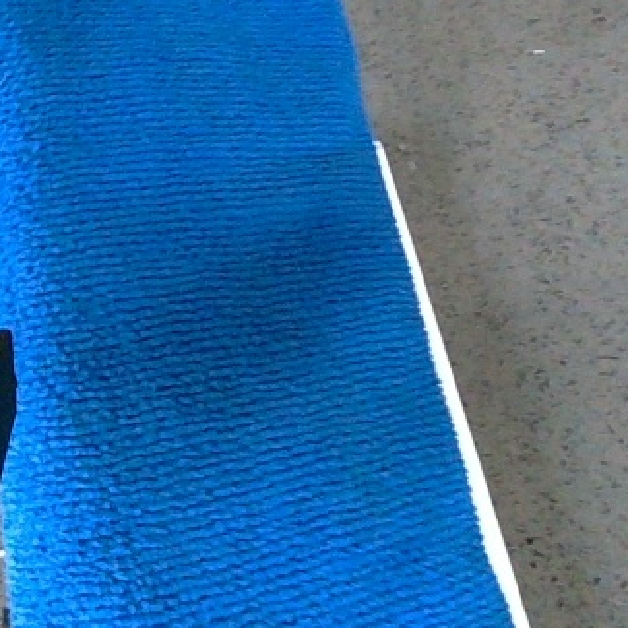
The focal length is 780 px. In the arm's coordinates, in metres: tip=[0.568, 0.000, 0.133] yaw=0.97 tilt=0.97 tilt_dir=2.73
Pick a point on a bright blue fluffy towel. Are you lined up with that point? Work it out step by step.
Bright blue fluffy towel: at (173, 268)
Spot straight below the gripper: (365, 431)
Error right in the picture ≈ -0.036 m
Error up in the picture ≈ 0.030 m
Picture right, in the arm's axes = (cos(yaw), sin(yaw)) = (cos(0.97), sin(0.97)) = (0.565, 0.825)
Picture up, in the arm's axes = (-sin(yaw), cos(yaw)) = (-0.825, 0.565)
Move = error right · picture right + error up · picture up = -0.036 · (0.565, 0.825) + 0.030 · (-0.825, 0.565) = (-0.045, -0.013) m
New position = tip + move = (0.568, 0.000) + (-0.045, -0.013) = (0.523, -0.013) m
Length of the move = √((-0.045)² + (-0.013)²) = 0.047 m
Lined up (within 0.02 m)? 0.047 ≥ 0.02, so no
